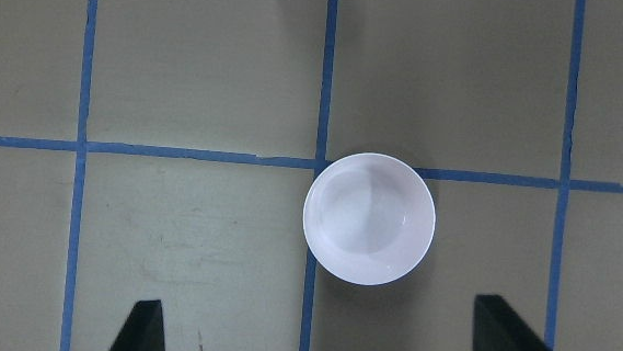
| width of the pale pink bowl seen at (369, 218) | 0.119 metres |
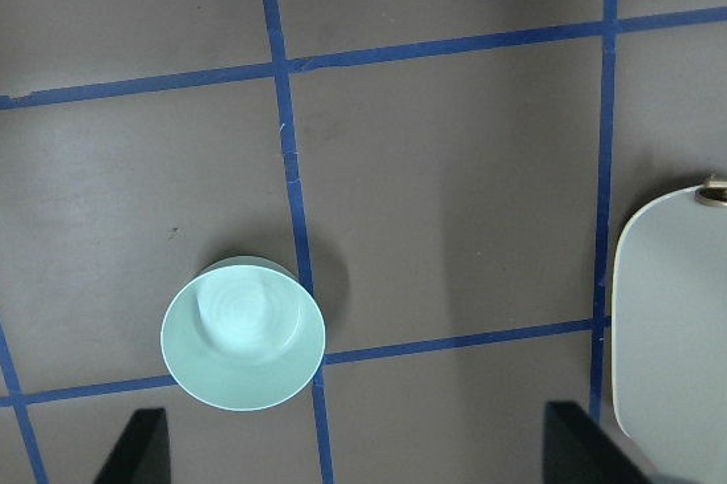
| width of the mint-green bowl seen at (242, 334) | 0.119 metres |
